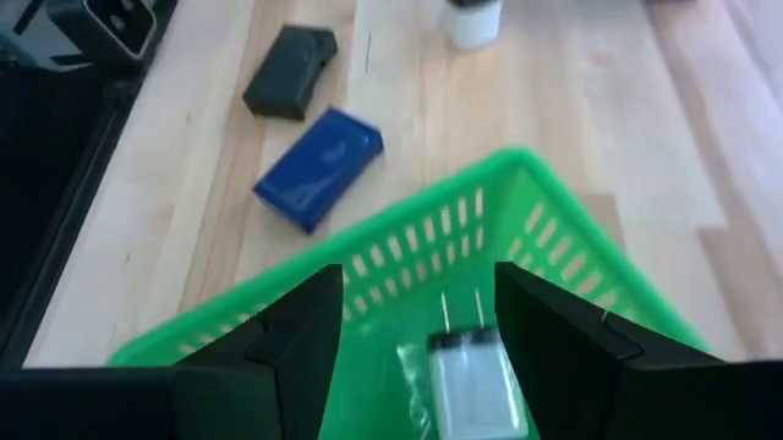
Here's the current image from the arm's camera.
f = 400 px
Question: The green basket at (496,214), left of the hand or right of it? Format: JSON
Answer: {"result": "right"}

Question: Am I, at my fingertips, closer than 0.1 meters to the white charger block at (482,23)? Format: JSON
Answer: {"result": false}

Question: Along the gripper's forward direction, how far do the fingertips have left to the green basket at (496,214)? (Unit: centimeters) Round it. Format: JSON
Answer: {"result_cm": 5}

